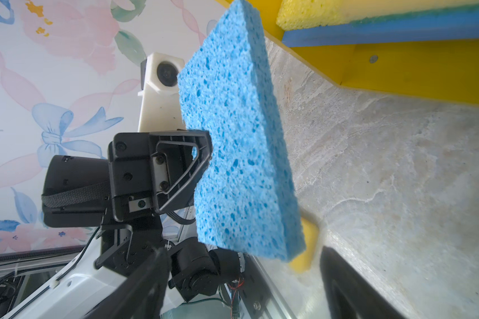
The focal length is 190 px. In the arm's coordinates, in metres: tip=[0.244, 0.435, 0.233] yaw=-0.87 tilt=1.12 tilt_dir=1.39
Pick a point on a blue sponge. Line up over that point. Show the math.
Blue sponge: at (246, 205)
Going straight down, the gripper lands at: (387, 231)
Offset right in the image ≈ 0.008 m (measured in the arm's xy plane; from this camera angle, the point appears left of the landing spot)
Offset up in the image ≈ 0.023 m
Image right, in the arm's axes = (cos(yaw), sin(yaw)) = (cos(-0.87), sin(-0.87)) = (0.645, -0.764)
Image up, in the arm's axes = (-sin(yaw), cos(yaw)) = (0.764, 0.645)
Move = offset right * image right + offset up * image up = 0.008 * (0.645, -0.764) + 0.023 * (0.764, 0.645) = (0.023, 0.009) m
New position = tip + move = (0.244, 0.435) + (0.023, 0.009) = (0.267, 0.444) m
Length of the move = sqrt(0.023^2 + 0.009^2) = 0.025 m
Already lined up (within 0.02 m)? 0.025 >= 0.02, so no
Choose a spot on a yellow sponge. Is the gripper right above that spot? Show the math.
Yellow sponge: at (301, 264)
Going straight down, the gripper lands at: (387, 231)
Offset right in the image ≈ -0.113 m
Offset up in the image ≈ -0.049 m
Image right, in the arm's axes = (cos(yaw), sin(yaw)) = (cos(-0.87), sin(-0.87)) = (0.645, -0.764)
Image up, in the arm's axes = (-sin(yaw), cos(yaw)) = (0.764, 0.645)
Move = offset right * image right + offset up * image up = -0.113 * (0.645, -0.764) + (-0.049) * (0.764, 0.645) = (-0.110, 0.055) m
New position = tip + move = (0.244, 0.435) + (-0.110, 0.055) = (0.134, 0.490) m
Length of the move = sqrt((-0.110)^2 + 0.055^2) = 0.123 m
Lined up (within 0.02 m)? 0.123 >= 0.02, so no
